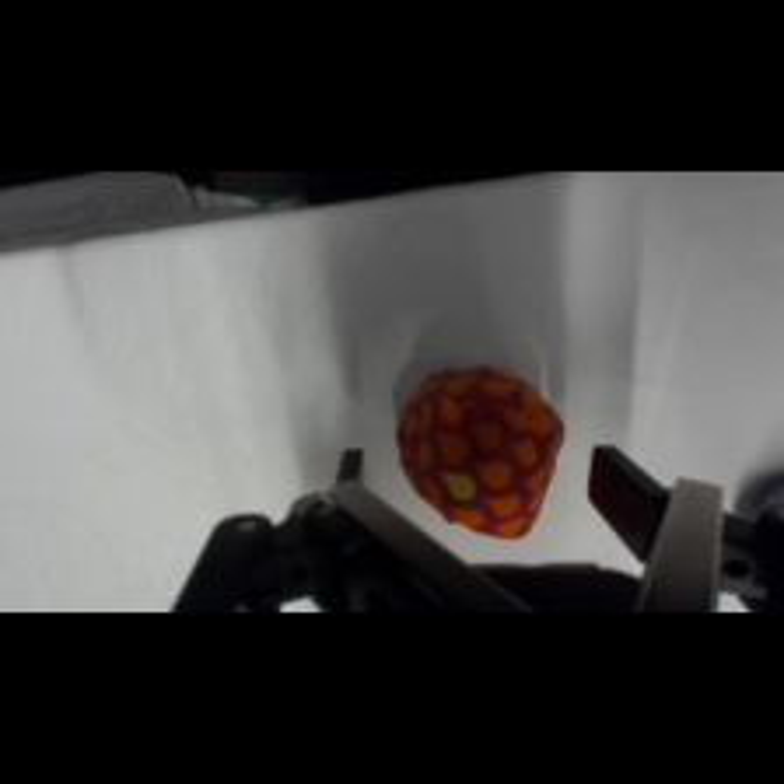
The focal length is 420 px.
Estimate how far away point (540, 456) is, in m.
0.148
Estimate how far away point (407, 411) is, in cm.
17.1
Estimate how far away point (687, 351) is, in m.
0.181
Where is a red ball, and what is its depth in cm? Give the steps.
Position in the image: (481, 449)
Edges: (400, 418), (551, 473)
Size in pixels = sqrt((551 - 400)^2 + (473 - 418)^2) = 161 px
Physical size: about 6.0 cm
Distance = focal length * physical size / size in pixels = 420 * 6.0 / 161 = 15.7 cm
